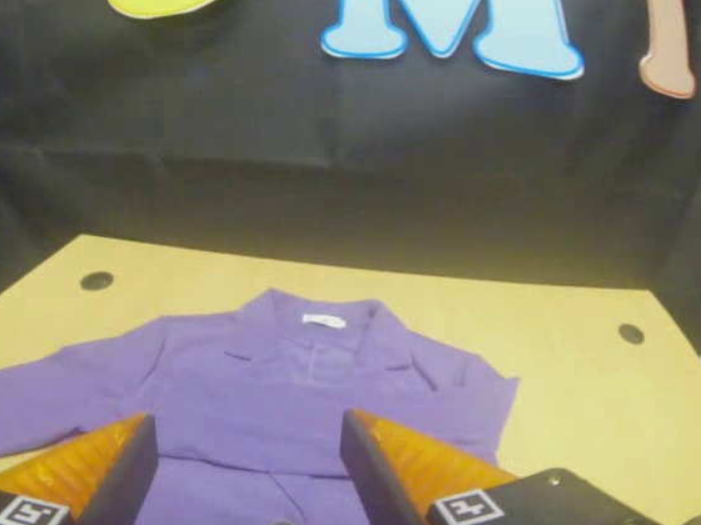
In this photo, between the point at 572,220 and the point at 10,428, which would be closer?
the point at 10,428

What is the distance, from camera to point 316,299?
55.4 cm

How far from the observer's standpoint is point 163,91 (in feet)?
1.710

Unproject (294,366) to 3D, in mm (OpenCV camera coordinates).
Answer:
(-56, 131, 425)

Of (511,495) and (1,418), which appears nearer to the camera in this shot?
(511,495)

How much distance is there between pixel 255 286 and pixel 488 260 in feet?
1.192

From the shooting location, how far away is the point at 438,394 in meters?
0.391

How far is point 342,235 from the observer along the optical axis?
2.020ft

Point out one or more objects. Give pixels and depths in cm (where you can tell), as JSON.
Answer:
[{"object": "black cloth wall", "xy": [244, 153], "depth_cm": 56.2}, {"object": "purple button-up garment", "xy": [269, 403], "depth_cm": 36.2}, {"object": "wooden table", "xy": [607, 428]}]

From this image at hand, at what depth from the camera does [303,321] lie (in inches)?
19.37

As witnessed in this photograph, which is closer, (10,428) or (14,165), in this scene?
(10,428)

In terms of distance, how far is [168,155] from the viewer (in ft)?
1.874

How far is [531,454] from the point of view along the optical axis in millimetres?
334

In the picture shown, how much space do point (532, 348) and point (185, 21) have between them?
721mm

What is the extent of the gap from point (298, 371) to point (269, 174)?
331 millimetres

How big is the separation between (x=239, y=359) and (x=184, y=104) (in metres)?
0.433

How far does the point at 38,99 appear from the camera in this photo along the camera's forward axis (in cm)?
52.8

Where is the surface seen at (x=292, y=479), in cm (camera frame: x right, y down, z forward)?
(-3.5, 20.5, 28.7)
